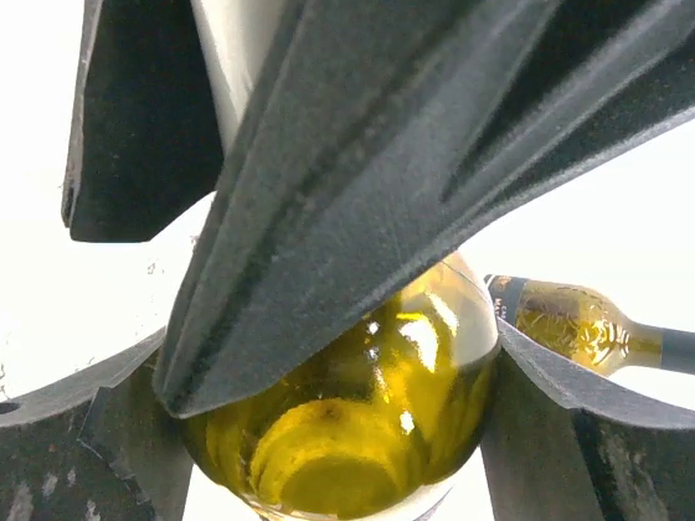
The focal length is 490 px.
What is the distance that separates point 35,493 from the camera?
0.208ft

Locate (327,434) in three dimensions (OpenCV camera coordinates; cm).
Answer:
(-0.4, 3.2, 9.0)

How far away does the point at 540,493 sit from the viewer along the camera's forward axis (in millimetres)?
84

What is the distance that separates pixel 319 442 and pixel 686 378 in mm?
471

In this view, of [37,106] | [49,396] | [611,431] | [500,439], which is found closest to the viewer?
[611,431]

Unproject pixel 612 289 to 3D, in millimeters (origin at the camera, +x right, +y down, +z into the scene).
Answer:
(274, 30, 492)

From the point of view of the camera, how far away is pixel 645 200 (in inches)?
19.71

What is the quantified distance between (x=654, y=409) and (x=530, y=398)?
2.2 centimetres

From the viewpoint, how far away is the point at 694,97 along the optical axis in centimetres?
5.0

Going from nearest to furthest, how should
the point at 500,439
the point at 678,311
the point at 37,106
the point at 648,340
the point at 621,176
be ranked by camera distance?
the point at 500,439 < the point at 37,106 < the point at 648,340 < the point at 678,311 < the point at 621,176

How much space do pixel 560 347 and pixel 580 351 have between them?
1.3cm

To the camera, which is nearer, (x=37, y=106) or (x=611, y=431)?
(x=611, y=431)

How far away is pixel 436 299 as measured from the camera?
0.098 m

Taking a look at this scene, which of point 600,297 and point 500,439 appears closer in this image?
point 500,439

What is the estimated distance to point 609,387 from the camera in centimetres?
8.3

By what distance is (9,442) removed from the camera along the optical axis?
0.194 ft

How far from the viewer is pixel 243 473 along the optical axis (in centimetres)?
9.4

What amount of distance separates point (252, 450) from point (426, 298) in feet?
0.146

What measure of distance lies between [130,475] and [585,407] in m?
0.078

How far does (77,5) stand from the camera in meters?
0.225

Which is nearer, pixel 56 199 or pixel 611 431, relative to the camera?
pixel 611 431

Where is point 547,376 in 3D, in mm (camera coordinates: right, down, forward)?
(37, 21, 88)

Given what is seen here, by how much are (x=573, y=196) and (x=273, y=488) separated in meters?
0.539
